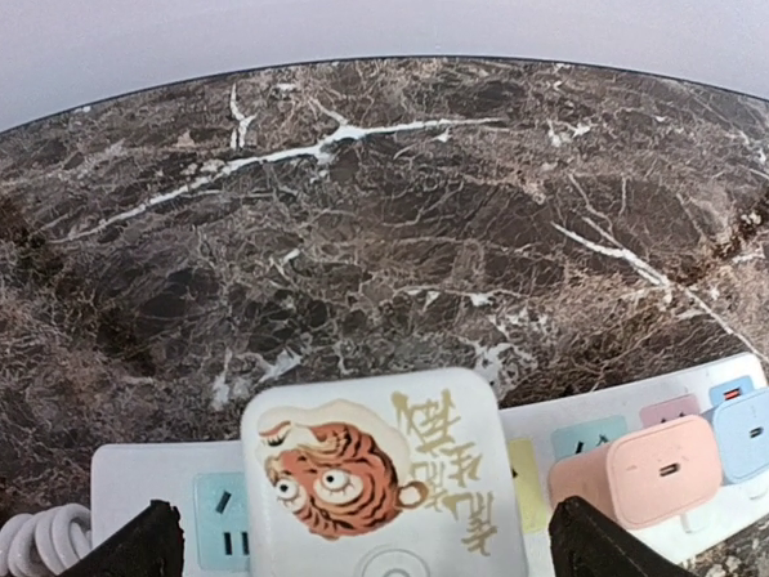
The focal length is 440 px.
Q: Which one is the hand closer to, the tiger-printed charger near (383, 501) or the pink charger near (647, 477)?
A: The tiger-printed charger
